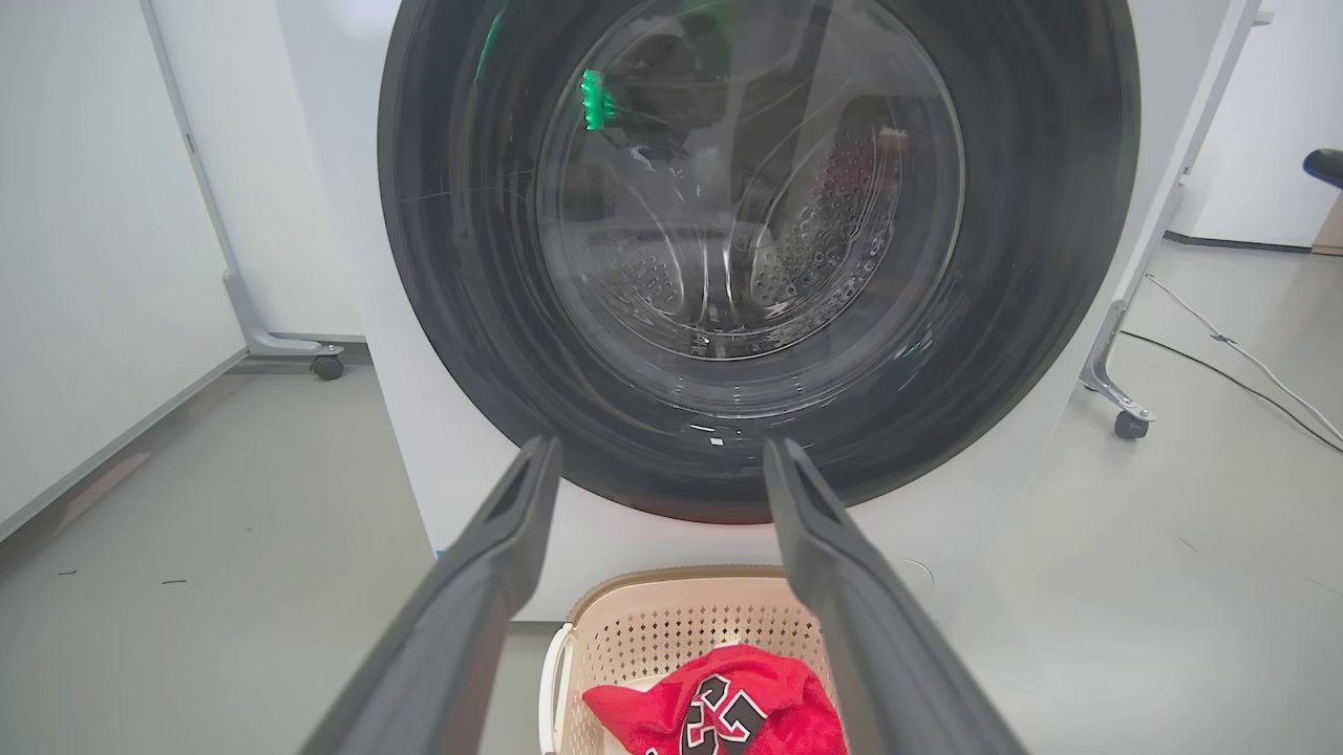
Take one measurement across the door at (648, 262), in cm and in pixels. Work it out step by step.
True span ≈ 46.9 cm
Edge pixels: (396, 262), (1108, 262)
Span in the image = 1108 - 396 = 712 px
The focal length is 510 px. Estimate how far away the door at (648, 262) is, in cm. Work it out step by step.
Distance = focal length × true span / span in the image = 510 × 46.9 / 712 = 33.6 cm
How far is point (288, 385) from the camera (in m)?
1.089
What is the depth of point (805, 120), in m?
0.350
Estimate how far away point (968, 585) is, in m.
0.552
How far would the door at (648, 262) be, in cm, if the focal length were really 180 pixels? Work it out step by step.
Distance = focal length × true span / span in the image = 180 × 46.9 / 712 = 11.9 cm
